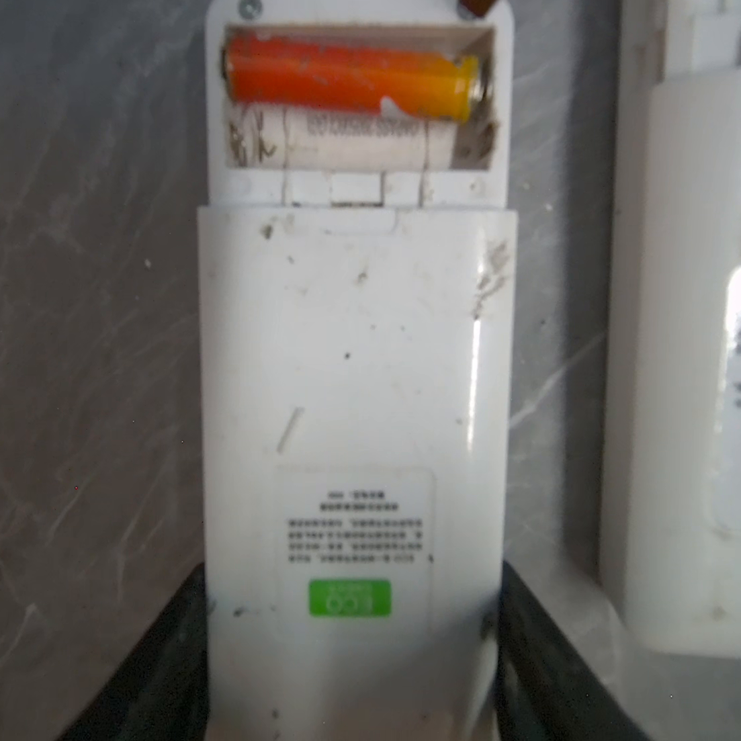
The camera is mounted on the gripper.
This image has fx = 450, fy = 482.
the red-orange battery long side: 4.4 cm
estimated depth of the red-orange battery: 7.5 cm
